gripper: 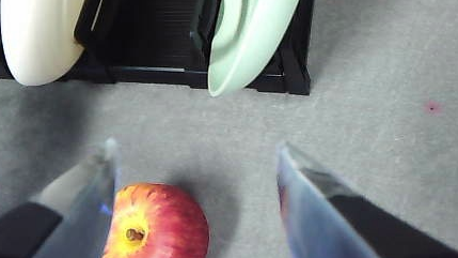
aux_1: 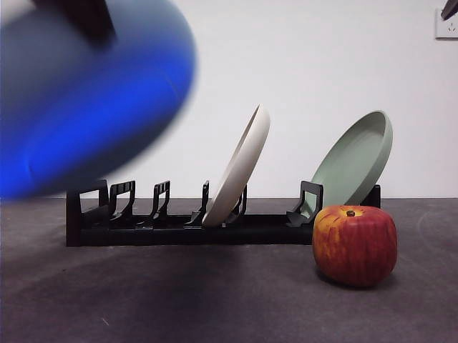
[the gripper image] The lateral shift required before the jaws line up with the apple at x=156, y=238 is 0.026 m left.
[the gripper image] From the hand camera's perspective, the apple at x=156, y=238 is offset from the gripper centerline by 0.139 m down.
